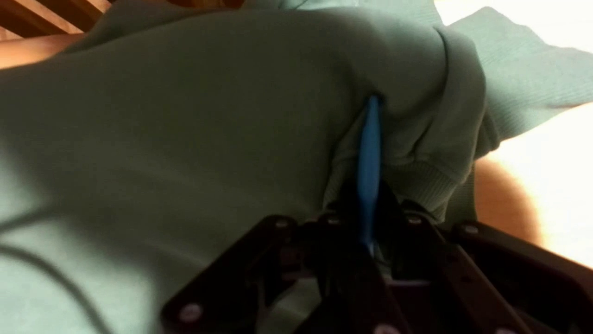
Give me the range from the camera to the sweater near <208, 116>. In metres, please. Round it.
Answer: About 0.16 m.
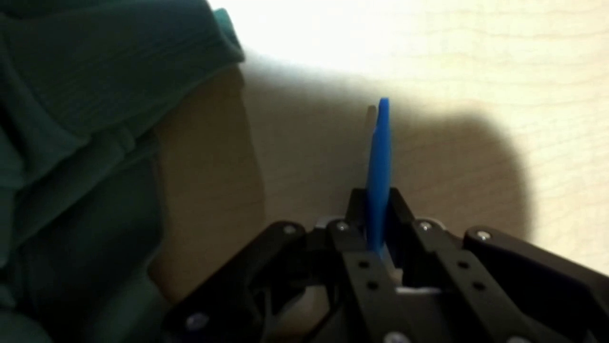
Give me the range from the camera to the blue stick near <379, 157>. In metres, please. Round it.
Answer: About 0.15 m.
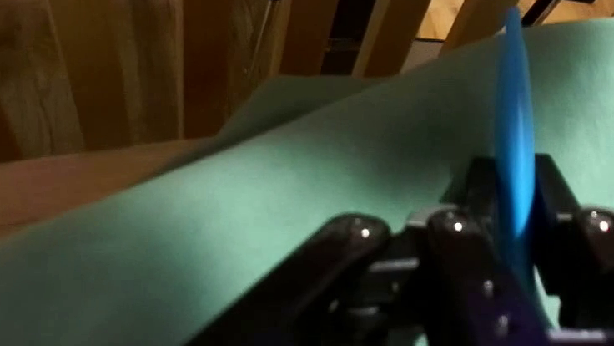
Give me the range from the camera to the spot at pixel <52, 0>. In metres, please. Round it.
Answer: About 0.22 m.
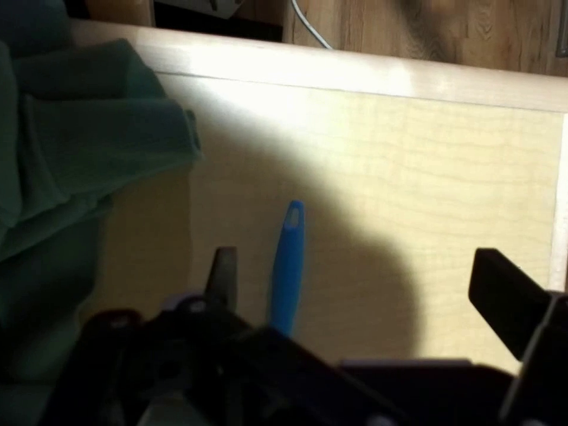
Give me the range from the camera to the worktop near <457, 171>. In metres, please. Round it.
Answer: About 0.26 m.
